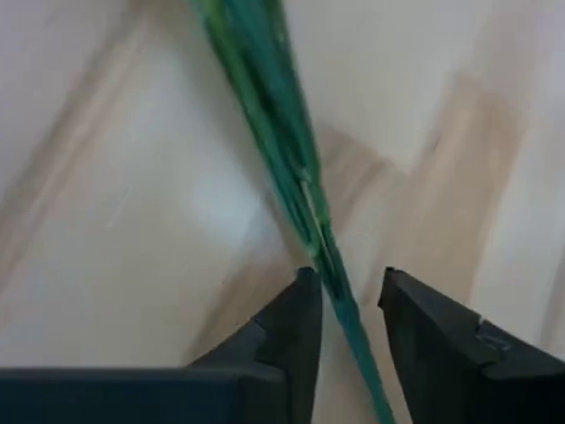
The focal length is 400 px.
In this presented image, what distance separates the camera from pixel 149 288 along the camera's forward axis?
111 mm

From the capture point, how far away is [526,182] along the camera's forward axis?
0.518 ft

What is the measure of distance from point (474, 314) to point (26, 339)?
0.10m

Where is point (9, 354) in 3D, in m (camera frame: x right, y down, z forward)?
(-0.066, 0.035, 0.101)

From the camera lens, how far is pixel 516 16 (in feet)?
0.52

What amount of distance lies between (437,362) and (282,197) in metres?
0.07

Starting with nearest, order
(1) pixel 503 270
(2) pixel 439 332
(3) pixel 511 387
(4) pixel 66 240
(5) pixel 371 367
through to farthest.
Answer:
1. (3) pixel 511 387
2. (2) pixel 439 332
3. (4) pixel 66 240
4. (5) pixel 371 367
5. (1) pixel 503 270

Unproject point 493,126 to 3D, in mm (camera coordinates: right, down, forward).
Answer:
(86, -35, 153)

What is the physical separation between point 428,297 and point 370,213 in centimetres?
5.4

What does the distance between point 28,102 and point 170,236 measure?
48 mm

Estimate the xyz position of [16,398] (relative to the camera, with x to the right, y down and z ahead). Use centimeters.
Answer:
(-2.4, 1.7, 3.7)

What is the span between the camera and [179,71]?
0.380 ft

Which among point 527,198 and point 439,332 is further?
point 527,198

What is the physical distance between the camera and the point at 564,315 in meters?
0.16

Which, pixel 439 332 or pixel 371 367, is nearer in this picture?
pixel 439 332

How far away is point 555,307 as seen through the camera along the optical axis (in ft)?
0.53

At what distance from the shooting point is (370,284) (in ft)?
0.44

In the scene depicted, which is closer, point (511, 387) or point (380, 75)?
point (511, 387)

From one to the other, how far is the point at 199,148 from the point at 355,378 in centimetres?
8.9

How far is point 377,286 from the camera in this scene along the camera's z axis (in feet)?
0.44

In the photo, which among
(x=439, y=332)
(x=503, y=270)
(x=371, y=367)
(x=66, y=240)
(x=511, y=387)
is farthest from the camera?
(x=503, y=270)

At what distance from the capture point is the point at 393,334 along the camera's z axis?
94 millimetres

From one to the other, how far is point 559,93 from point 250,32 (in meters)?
0.14
